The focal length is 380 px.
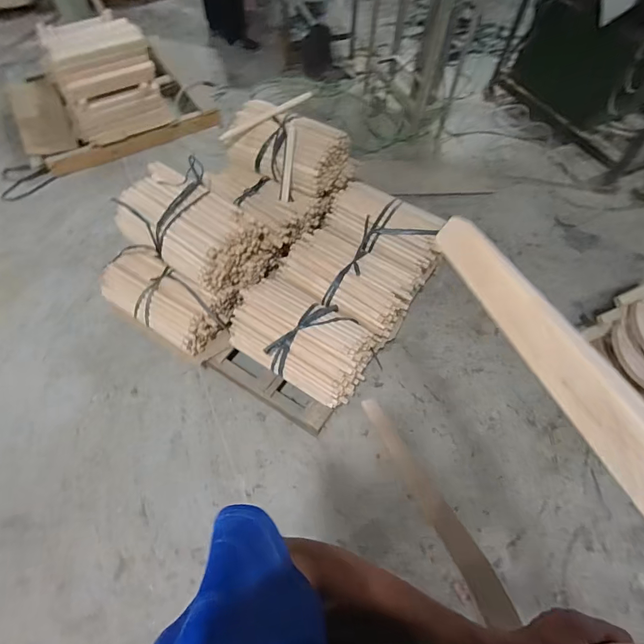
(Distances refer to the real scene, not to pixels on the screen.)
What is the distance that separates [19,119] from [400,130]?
2125mm

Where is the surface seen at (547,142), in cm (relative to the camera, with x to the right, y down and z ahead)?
(118.1, -93.8, 215.2)

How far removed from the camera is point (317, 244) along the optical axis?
1492mm

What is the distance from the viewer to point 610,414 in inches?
11.46

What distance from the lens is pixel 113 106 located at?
2.046 metres

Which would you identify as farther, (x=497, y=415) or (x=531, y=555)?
(x=497, y=415)

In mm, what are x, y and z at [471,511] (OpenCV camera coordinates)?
(493, 632, 1268)

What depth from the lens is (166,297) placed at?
134.1 centimetres

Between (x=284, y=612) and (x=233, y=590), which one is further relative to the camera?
(x=284, y=612)

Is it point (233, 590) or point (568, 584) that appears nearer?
point (233, 590)

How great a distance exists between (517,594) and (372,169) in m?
1.888

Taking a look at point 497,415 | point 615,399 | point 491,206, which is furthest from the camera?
point 491,206

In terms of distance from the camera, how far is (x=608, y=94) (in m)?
2.017

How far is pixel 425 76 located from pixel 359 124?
411mm

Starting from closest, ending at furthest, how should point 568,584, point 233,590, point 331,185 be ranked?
point 233,590, point 568,584, point 331,185

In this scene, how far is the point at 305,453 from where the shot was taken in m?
1.353

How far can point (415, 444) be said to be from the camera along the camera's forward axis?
1.354 metres

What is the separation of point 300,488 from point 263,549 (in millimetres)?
1139

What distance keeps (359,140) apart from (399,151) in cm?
26.5

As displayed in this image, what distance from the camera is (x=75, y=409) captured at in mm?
1412

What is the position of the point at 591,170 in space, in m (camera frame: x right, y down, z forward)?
(1.407, -0.784, 2.141)

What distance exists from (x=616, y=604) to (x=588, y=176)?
6.502ft

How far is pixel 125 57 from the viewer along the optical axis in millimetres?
1990
